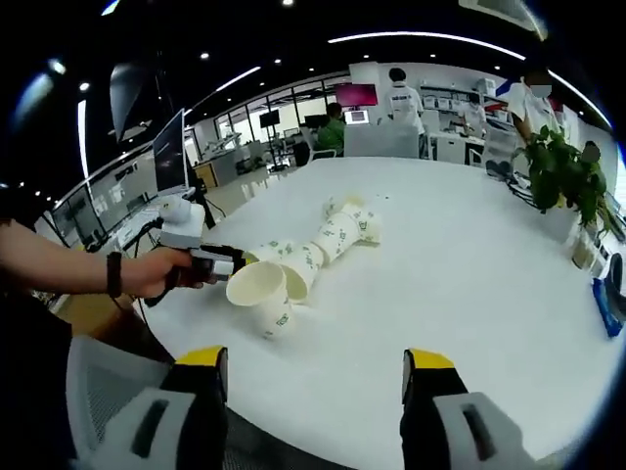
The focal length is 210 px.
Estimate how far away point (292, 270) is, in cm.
28.5
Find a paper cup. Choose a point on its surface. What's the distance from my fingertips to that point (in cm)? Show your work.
Where the fingertips would meet: at (331, 336), depth: about 12.8 cm
Paper cup: at (300, 264), depth: about 29.6 cm
Ahead = object depth - fingertip depth = 29.6 - 12.8 = 16.8 cm
Right of the fingertips: about -3.0 cm
Down from the fingertips: about -3.7 cm
Total distance = sqrt(ahead^2 + right^2 + down^2) = sqrt(16.8^2 + (-3.0)^2 + (-3.7)^2) = 17.5 cm
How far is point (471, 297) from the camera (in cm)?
24.8
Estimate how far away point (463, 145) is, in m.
1.89
